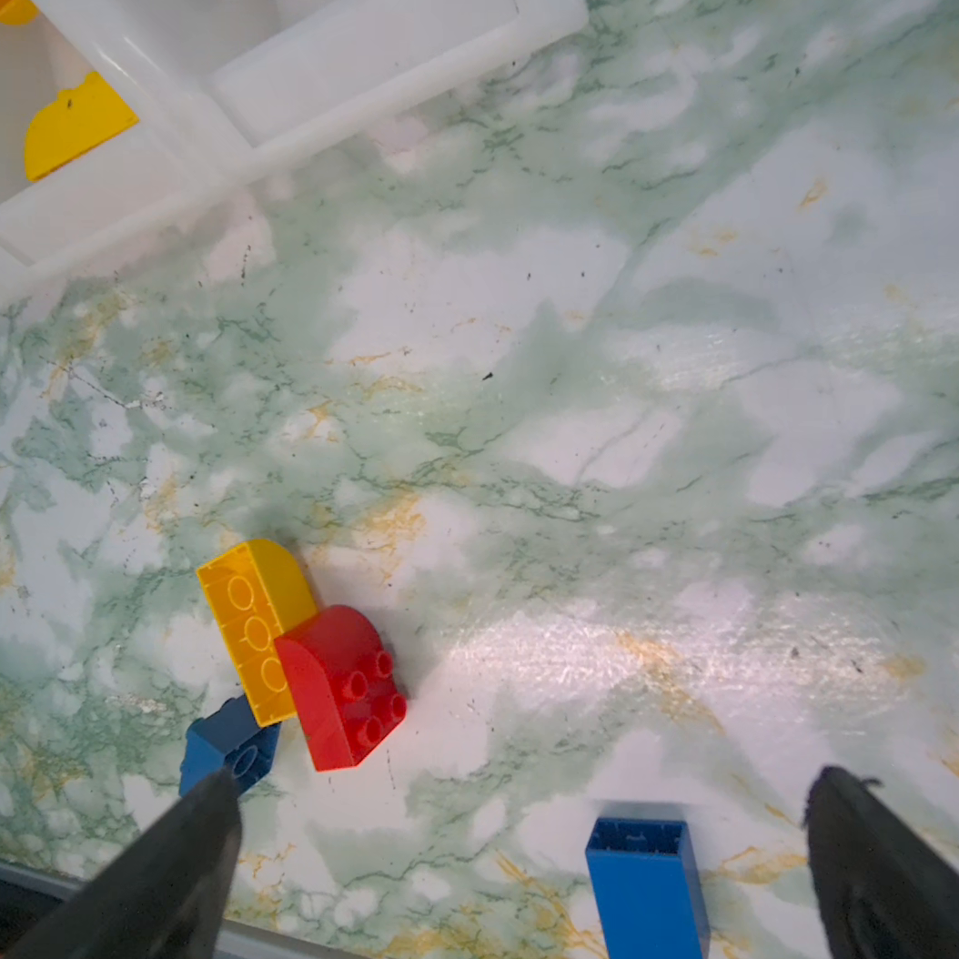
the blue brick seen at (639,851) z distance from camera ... 196 millimetres
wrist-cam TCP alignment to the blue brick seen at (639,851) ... Right: 40 millimetres, down: 107 millimetres
